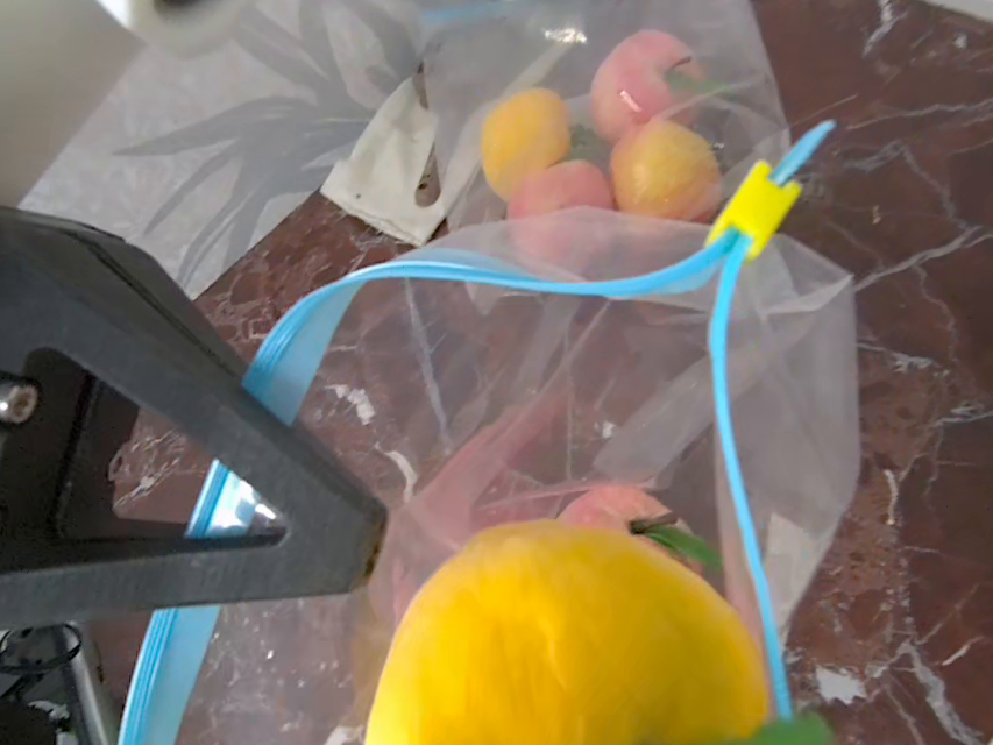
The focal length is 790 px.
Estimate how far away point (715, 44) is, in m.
0.522
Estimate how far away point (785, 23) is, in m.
0.589
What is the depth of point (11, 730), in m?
0.461
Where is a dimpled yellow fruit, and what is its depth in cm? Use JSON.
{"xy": [526, 126], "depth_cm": 54.5}
